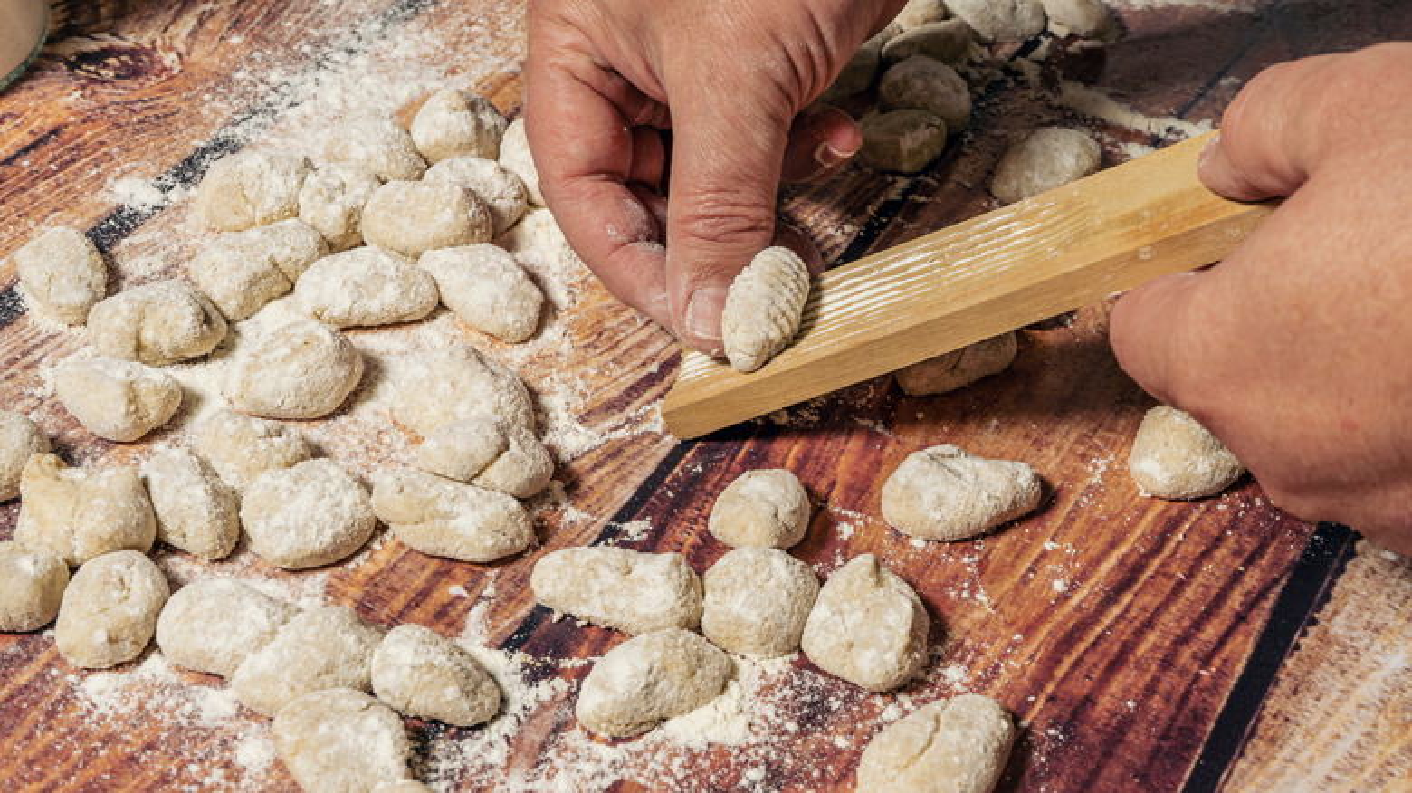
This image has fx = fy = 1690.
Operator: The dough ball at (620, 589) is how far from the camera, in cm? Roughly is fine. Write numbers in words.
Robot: thirty-two centimetres
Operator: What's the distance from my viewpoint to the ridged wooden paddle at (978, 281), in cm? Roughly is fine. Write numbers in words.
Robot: thirty-two centimetres
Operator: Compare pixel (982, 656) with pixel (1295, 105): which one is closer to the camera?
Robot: pixel (1295, 105)
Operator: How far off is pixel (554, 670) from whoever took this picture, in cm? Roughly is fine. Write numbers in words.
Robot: thirty-two centimetres
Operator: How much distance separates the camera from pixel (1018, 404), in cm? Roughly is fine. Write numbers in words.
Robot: thirty-seven centimetres
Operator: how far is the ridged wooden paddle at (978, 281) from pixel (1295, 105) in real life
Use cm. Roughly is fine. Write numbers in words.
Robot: seven centimetres
